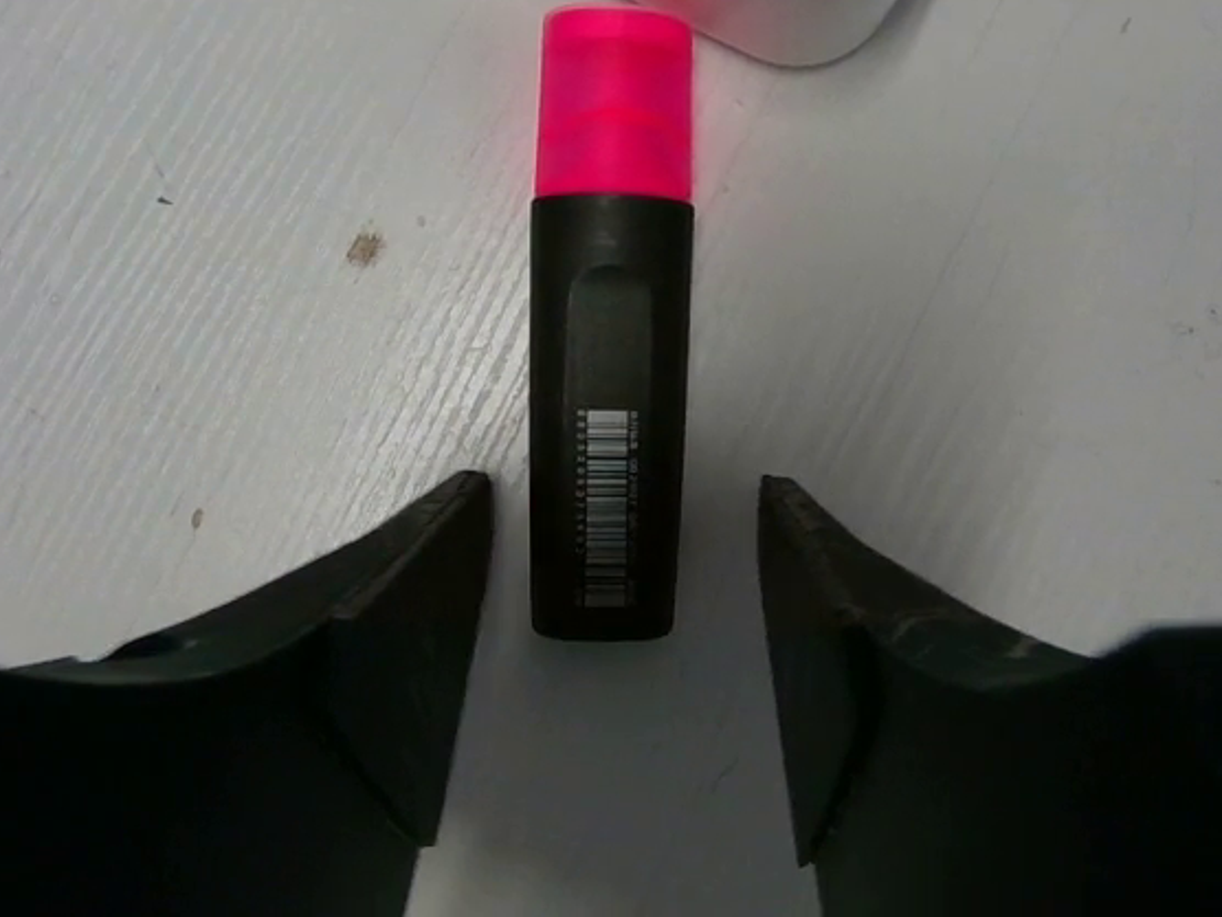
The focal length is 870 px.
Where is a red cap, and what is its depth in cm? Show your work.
Pixel: (616, 64)
Edges: (613, 192), (619, 10)
Size in pixels = √((619 − 613)² + (192 − 10)²) = 182 px
Real size ≈ 3.1 cm
Depth = focal length × real size ÷ size in pixels = 870 × 3.1 ÷ 182 = 14.8 cm
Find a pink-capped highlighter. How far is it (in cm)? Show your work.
Pixel: (612, 212)
Edges: (605, 639), (616, 10)
Size in pixels = √((616 − 605)² + (639 − 10)²) = 629 px
Real size ≈ 10.3 cm
Depth = focal length × real size ÷ size in pixels = 870 × 10.3 ÷ 629 = 14.2 cm
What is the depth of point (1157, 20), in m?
0.163
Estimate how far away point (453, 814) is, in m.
0.150
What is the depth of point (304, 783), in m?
0.071
